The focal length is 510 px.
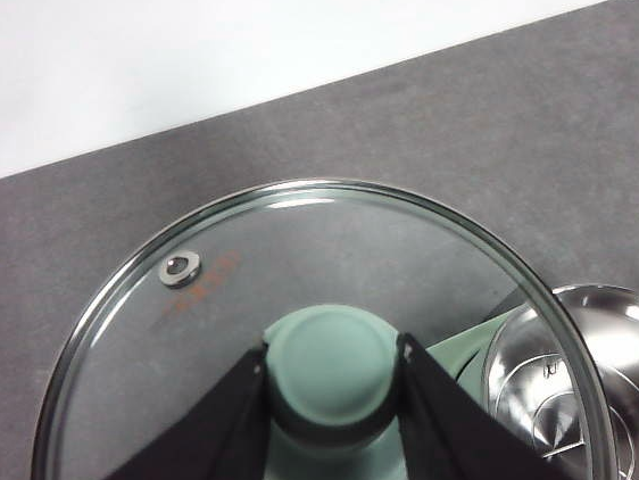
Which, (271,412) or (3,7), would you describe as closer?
(271,412)

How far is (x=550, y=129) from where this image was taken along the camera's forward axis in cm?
55.2

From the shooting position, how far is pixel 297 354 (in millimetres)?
108

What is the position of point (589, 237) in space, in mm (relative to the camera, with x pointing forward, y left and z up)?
(487, -257, 3)

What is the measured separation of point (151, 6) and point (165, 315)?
327 mm

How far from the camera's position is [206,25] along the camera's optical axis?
44.3cm

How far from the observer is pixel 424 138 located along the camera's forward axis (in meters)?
0.536

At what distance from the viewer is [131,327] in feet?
0.538

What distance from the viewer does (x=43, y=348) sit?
1.347ft

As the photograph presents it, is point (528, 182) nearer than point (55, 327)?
No

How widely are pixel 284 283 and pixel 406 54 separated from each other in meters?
0.480

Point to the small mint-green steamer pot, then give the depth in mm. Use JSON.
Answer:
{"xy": [597, 390], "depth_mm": 148}

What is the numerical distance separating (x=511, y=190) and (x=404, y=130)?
125 mm

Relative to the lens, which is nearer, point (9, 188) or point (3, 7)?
point (3, 7)

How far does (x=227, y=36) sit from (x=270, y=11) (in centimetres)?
4.4

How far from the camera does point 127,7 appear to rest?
1.311ft

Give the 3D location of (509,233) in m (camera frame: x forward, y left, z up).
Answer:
(0.485, -0.180, 0.006)

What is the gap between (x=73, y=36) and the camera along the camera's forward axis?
0.400 m
